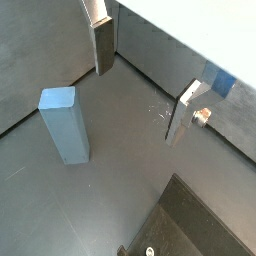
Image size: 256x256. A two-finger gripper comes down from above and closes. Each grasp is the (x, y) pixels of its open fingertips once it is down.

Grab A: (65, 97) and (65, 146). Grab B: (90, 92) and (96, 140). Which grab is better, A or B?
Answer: A

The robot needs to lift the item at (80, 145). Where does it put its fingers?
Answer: [[36, 119], [93, 105]]

